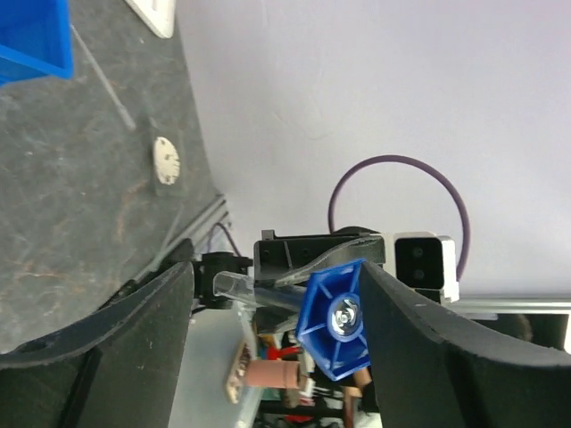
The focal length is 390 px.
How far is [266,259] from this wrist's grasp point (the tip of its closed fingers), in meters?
0.14

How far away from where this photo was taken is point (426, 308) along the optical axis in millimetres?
94

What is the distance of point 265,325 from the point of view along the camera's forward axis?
0.22 metres

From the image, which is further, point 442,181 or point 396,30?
point 442,181

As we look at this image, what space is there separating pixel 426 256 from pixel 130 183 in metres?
0.44

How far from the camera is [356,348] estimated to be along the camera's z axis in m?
0.19

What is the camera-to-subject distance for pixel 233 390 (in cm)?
89.7

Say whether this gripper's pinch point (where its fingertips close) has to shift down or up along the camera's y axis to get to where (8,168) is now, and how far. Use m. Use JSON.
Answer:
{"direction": "up", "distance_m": 0.066}

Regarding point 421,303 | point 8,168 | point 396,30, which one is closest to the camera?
point 421,303

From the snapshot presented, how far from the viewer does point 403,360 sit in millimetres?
93

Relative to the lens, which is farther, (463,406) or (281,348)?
(281,348)

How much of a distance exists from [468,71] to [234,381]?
81.5cm

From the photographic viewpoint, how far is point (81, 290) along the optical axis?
468 mm

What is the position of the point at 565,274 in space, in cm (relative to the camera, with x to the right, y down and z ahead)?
(57.7, 12.4, 79.7)

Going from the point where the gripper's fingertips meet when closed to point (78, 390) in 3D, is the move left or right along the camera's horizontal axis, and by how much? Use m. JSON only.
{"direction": "left", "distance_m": 0.030}

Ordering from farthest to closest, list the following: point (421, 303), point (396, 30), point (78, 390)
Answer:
point (396, 30) > point (421, 303) > point (78, 390)

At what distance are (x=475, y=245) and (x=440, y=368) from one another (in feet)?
2.73

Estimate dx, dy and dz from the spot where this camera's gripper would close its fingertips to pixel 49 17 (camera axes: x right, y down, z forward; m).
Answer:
(-0.215, -0.202, 0.203)

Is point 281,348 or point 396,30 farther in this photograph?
point 281,348

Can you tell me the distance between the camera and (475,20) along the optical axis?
665 mm

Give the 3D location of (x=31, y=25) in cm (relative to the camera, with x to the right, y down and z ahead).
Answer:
(-24.0, -17.8, 35.7)

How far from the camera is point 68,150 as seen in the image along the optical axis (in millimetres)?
459

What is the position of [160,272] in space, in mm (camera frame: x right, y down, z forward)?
(-203, 94, 620)

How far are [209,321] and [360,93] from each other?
1.807ft

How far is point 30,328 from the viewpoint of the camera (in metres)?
0.40

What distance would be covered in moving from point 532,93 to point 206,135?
2.082 ft
